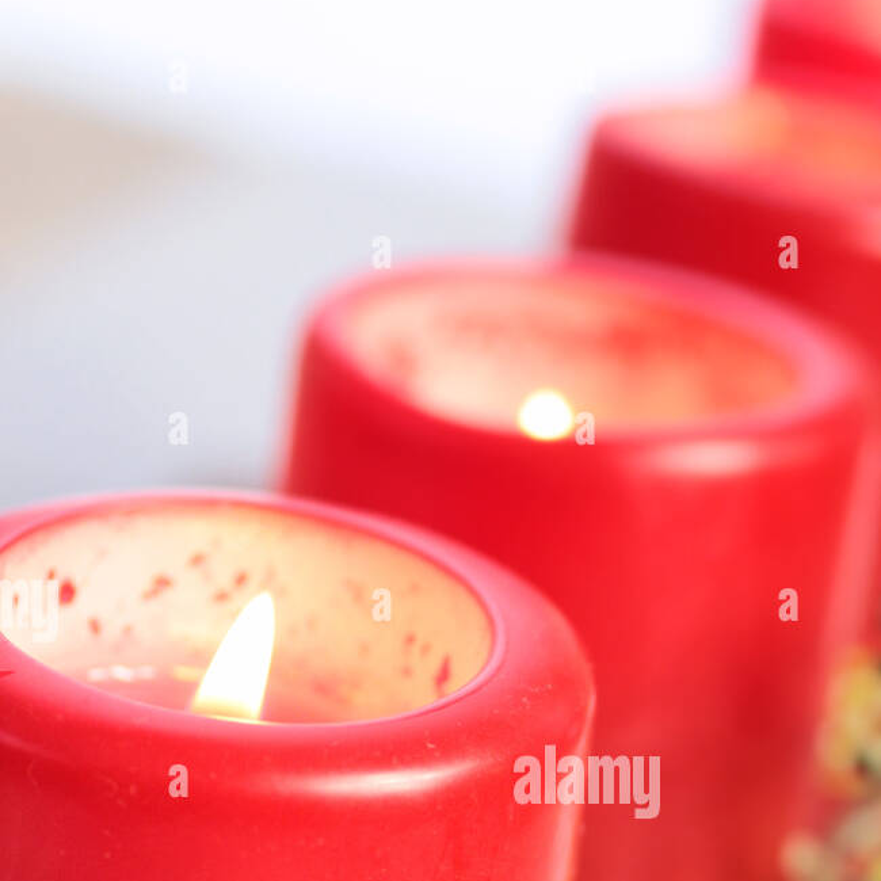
The candle rim at pixel (694, 289) sits 17 inches from the camera.
The estimated depth of the blurred red candle at pixel (632, 525) from the camera is 15 inches.
The blurred red candle at pixel (632, 525) and the candle rim at pixel (694, 289) are 3 inches apart.
Relative to the camera, pixel (248, 289) sits at a depth of 21 inches.
The depth of pixel (176, 233) is 21 inches.
